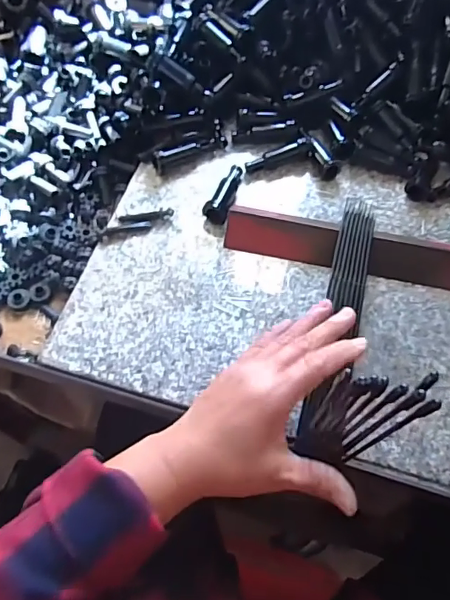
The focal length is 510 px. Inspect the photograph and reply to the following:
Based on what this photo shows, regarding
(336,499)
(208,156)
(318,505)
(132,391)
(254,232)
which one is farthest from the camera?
(318,505)

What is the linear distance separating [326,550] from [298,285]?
0.804m

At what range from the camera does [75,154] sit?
497 mm

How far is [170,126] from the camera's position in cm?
51.5

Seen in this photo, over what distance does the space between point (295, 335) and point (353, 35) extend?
14.06 inches

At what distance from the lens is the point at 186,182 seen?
1.683 feet

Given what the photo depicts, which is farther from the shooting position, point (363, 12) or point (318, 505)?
point (318, 505)

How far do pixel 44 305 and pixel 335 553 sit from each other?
857 millimetres

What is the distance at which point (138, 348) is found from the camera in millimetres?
431

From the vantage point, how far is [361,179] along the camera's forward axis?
20.31 inches

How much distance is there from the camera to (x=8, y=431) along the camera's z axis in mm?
1008

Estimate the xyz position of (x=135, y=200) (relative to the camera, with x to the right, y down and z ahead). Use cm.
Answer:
(-8.6, -9.9, 50.1)

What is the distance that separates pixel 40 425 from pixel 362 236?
2.696 feet

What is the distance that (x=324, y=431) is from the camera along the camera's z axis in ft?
1.234

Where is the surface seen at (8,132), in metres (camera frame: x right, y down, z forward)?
(-0.204, -0.160, 0.490)

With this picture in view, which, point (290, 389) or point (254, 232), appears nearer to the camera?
point (290, 389)

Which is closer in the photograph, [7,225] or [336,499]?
[336,499]

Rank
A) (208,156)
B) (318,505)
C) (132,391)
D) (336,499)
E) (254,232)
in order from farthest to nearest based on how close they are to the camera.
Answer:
(318,505) → (208,156) → (254,232) → (132,391) → (336,499)

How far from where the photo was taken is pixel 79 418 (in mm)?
950

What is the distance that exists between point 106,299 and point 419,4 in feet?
1.456

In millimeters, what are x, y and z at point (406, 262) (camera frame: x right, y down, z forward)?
(175, -37, 474)

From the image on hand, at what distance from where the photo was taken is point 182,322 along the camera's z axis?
44.1 centimetres

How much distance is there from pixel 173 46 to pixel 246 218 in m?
0.202
